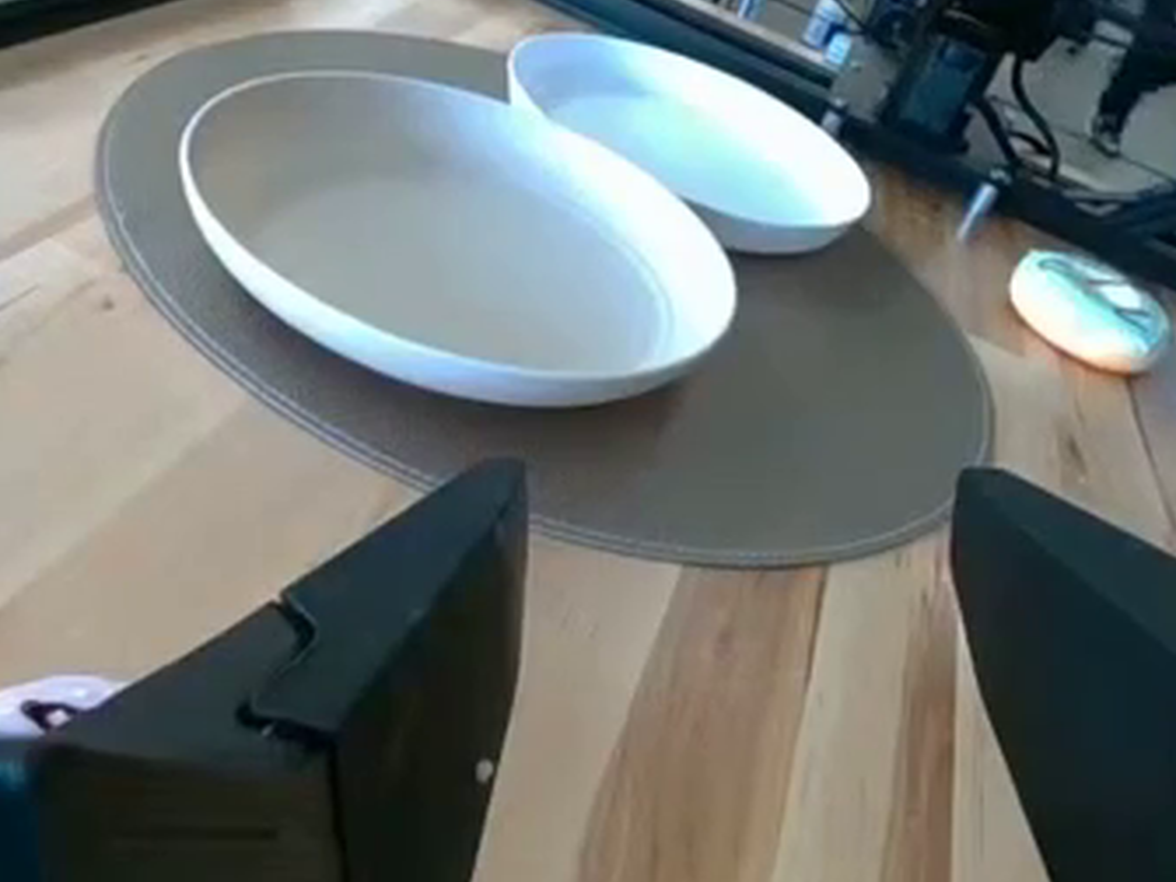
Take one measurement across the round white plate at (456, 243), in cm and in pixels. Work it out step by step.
True size ≈ 19.0 cm
Edges: (178, 150), (723, 332)
Size in pixels = √((723 - 178)² + (332 - 150)²) = 575 px
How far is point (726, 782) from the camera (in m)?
0.279
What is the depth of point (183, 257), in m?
0.371
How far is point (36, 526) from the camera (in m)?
0.268
